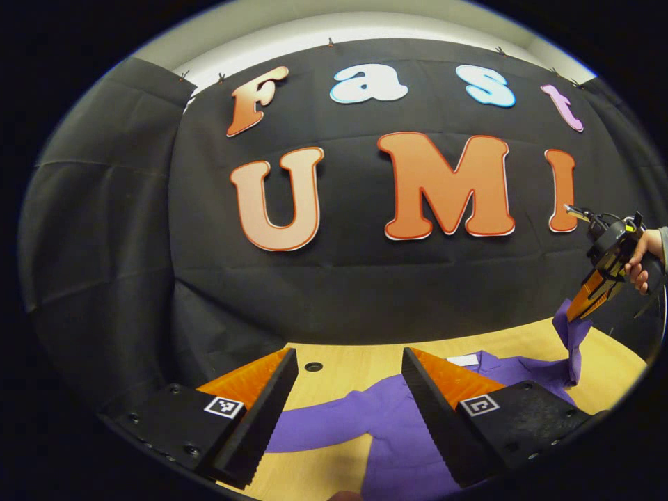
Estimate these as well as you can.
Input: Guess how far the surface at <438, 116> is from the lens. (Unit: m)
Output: 0.498 metres.
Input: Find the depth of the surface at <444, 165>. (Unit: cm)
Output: 51.8 centimetres.
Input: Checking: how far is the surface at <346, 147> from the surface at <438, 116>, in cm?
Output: 31.1 centimetres.
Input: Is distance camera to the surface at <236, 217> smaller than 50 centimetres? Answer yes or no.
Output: No.
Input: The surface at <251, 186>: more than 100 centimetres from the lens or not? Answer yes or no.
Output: No.
